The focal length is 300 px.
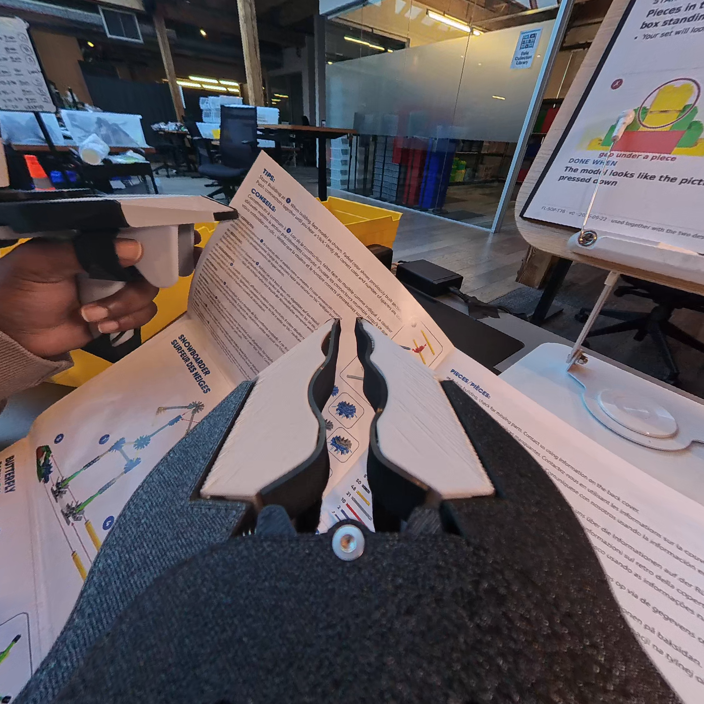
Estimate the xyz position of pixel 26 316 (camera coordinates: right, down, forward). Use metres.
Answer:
(-0.224, -0.025, 0.203)

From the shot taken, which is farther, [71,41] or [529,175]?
[71,41]

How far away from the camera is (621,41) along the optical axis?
8.79 inches

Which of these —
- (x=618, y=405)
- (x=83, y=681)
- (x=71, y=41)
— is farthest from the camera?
(x=71, y=41)

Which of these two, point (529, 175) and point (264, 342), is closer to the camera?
point (264, 342)

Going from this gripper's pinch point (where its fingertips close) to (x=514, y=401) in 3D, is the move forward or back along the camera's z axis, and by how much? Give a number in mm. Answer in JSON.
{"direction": "forward", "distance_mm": 146}

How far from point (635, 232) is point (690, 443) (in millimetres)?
206

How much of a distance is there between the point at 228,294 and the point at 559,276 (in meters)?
1.985

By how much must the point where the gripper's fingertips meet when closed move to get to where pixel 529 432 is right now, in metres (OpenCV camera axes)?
(0.164, 0.089, 0.121)

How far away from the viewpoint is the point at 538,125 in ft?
14.580

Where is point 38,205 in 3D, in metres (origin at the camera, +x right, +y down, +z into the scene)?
(-0.173, -0.081, 0.163)

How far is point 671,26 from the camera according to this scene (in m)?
0.205

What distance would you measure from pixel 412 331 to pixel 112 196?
22.9cm

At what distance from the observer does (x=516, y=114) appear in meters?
3.139

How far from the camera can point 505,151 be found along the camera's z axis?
11.296 ft

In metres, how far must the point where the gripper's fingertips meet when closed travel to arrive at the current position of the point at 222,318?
0.139

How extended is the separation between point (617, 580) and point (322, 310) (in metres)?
0.262

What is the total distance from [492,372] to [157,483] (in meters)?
0.352

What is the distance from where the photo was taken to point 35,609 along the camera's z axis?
16.2 centimetres

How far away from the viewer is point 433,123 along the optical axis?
3878 mm

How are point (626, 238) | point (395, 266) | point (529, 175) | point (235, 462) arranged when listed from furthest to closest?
point (395, 266)
point (529, 175)
point (626, 238)
point (235, 462)

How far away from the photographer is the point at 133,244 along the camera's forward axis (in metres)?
0.193

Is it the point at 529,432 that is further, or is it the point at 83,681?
the point at 529,432

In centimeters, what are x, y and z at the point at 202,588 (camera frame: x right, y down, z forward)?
(-2.3, 3.7, 4.6)

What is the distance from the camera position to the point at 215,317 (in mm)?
243

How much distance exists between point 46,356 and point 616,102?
1.569 ft

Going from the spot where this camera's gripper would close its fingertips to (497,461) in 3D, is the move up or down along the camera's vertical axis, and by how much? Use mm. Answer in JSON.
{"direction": "down", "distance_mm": 40}
